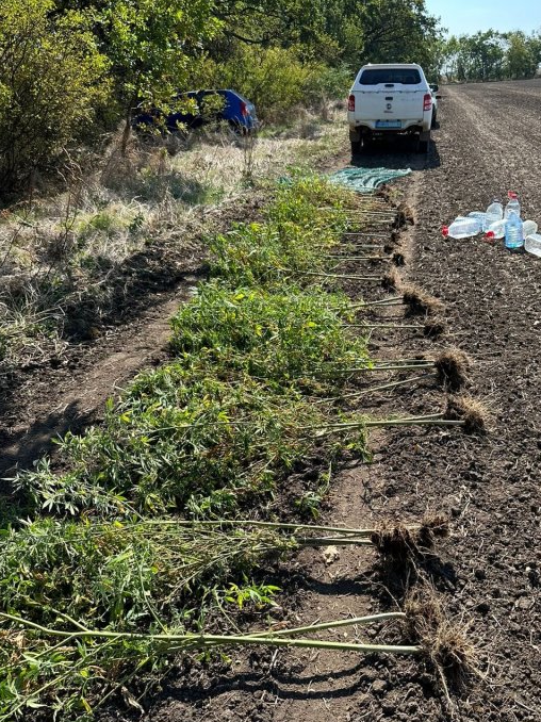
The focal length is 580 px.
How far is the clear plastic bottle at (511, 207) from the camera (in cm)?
698.8
